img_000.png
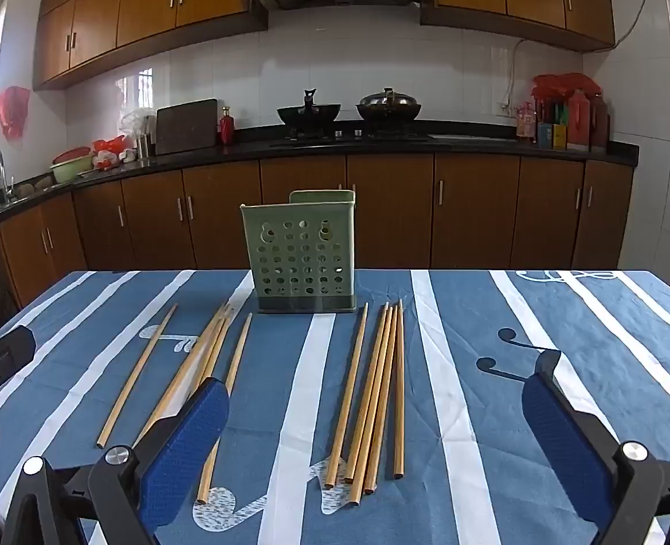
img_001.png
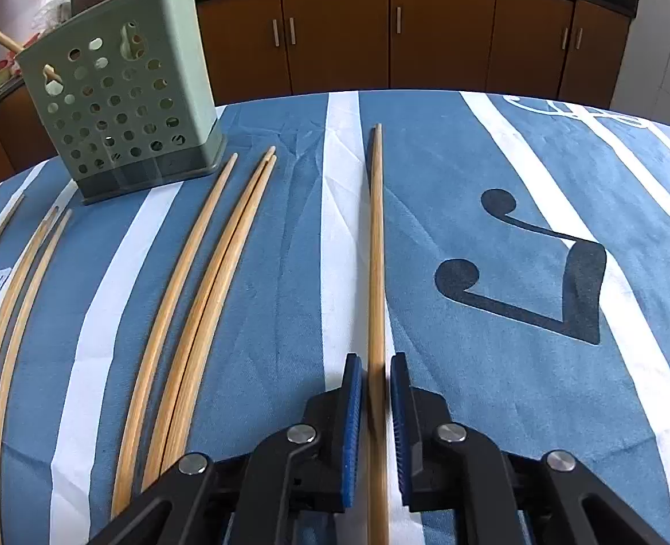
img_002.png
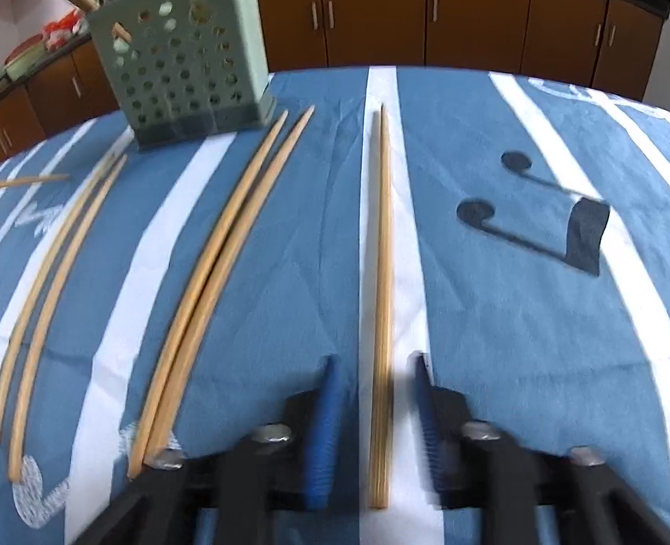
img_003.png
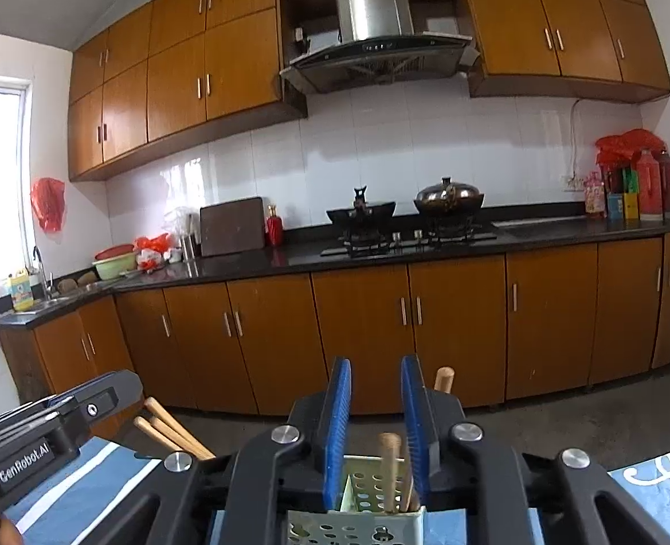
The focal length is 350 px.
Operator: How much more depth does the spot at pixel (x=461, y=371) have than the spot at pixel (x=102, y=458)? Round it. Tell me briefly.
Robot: Approximately 90 cm.
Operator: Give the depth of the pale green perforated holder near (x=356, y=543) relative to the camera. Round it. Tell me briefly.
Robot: It's roughly 24 cm from the lens.
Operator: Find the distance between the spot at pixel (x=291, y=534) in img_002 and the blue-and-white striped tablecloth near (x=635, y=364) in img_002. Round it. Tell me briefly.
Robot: Close to 16 cm.
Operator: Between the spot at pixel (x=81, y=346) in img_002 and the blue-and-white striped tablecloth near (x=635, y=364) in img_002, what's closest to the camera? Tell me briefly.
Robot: the blue-and-white striped tablecloth near (x=635, y=364) in img_002
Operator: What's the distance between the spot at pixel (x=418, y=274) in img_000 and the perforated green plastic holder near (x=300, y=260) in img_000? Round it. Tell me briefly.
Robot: Around 21 cm, point to point.
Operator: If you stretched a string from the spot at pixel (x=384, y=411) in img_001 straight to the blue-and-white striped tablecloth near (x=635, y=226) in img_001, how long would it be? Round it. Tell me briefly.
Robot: Looks like 21 cm.
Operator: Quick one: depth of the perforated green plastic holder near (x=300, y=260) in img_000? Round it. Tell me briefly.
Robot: The camera is 43 cm from the perforated green plastic holder near (x=300, y=260) in img_000.
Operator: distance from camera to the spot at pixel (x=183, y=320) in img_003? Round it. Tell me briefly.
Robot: Around 160 cm.
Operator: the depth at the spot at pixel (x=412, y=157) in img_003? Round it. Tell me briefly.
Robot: Roughly 178 cm from the viewpoint.
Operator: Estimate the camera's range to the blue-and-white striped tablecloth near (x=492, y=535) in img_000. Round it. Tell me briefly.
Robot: 17 cm.
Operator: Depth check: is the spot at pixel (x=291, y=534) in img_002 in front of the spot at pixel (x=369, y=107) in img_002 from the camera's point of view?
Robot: yes
